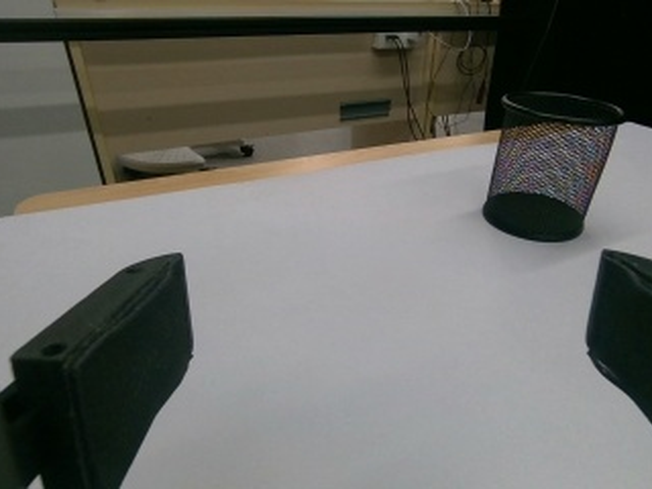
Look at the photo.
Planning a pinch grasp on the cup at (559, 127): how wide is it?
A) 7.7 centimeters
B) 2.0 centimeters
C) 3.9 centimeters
A) 7.7 centimeters
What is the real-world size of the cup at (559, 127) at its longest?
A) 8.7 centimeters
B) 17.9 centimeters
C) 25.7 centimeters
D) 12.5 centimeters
D) 12.5 centimeters
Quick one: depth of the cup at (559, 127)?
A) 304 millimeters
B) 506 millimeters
A) 304 millimeters
